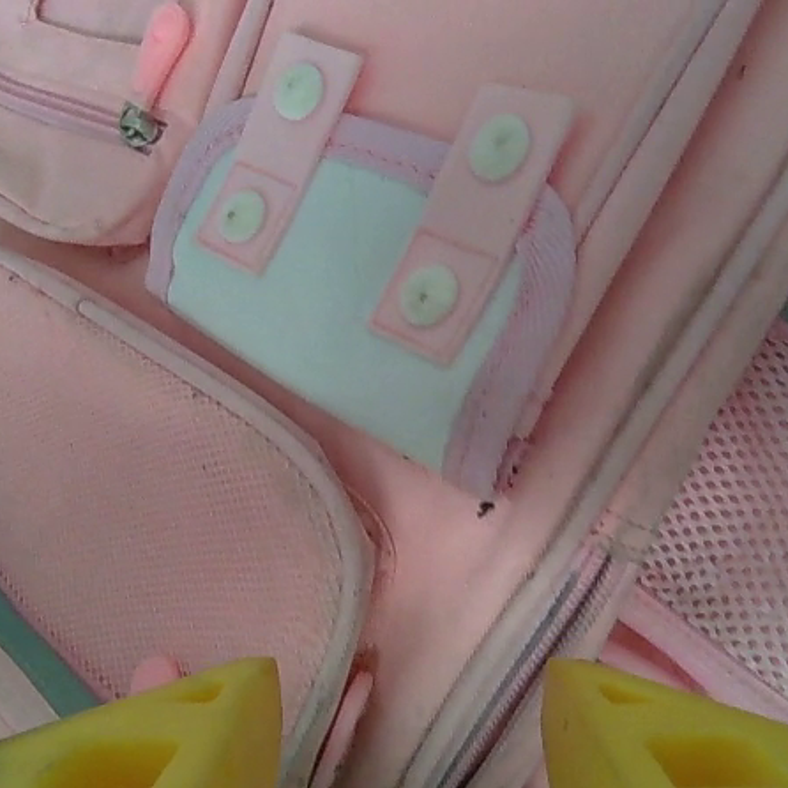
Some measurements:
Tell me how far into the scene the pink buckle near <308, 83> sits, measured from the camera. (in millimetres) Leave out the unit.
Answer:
169
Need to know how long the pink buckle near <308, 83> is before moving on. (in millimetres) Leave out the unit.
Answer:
57
